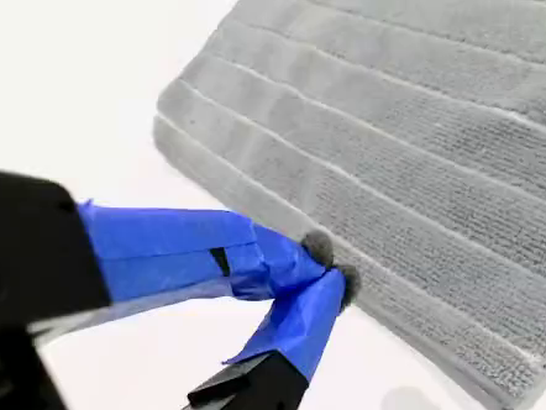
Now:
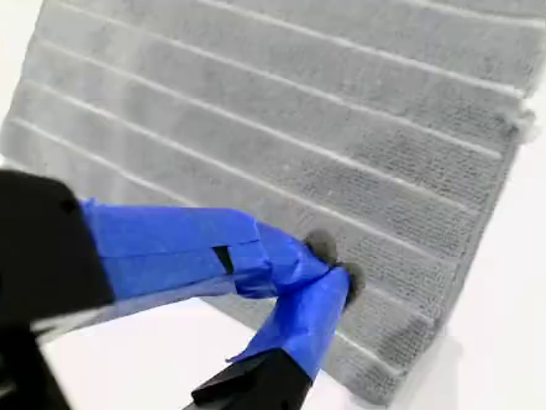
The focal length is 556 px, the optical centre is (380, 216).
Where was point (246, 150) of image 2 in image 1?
[398, 107]
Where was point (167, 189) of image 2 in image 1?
[301, 145]
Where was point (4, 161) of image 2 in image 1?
[158, 120]
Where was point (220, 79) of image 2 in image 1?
[391, 43]
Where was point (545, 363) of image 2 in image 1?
out of view
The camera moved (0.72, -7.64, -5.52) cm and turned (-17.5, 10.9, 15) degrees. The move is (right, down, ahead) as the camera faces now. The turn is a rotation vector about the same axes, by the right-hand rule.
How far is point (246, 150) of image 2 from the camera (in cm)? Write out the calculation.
Same point in image 1: (398, 107)
Lens distortion: small
With the camera's turn undone = (398, 107) rotated by (17.5, -10.9, -15) degrees = (230, -76)
Disparity in y = -76 - 150 = -226 px
Pixels from centre = -76 - 216 = -292 px
Depth = (focal length · move down - pixels from centre · move ahead) / disparity = (556 · (-7.64) - (-292) · (-5.52)) / (-226) = (-4247.84 - 1611.84) / (-226) = -5859.68 / (-226) = 25.9 cm
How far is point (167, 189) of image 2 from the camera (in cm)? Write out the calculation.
Same point in image 1: (301, 145)
Lens distortion: small
With the camera's turn undone = (301, 145) rotated by (17.5, -10.9, -15) degrees = (134, -5)
Disparity in y = -5 - 189 = -194 px
Pixels from centre = -5 - 216 = -221 px
Depth = (focal length · move down - pixels from centre · move ahead) / disparity = (556 · (-7.64) - (-221) · (-5.52)) / (-194) = (-4247.84 - 1219.92) / (-194) = -5467.76 / (-194) = 28.2 cm
